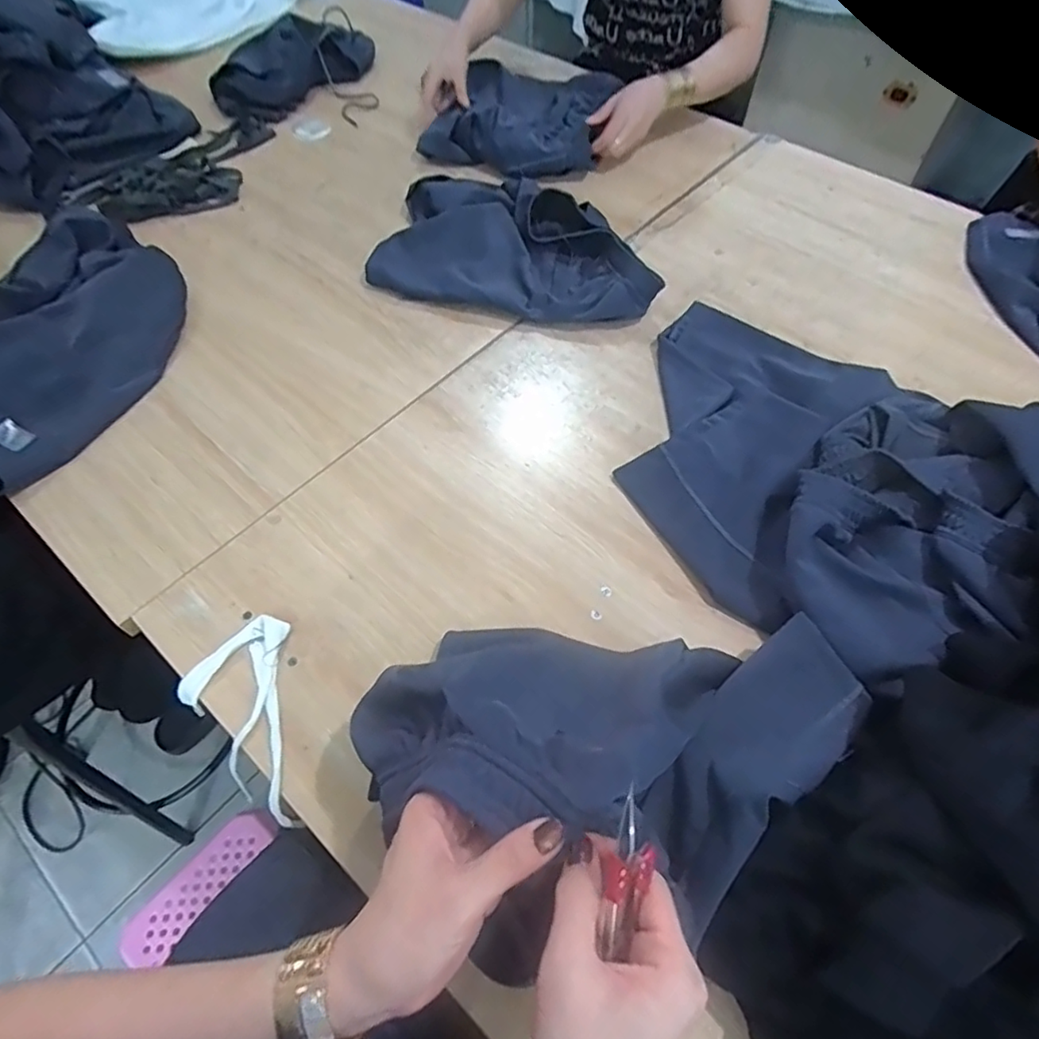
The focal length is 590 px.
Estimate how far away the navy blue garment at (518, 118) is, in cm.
97.6
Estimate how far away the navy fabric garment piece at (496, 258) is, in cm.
81.6
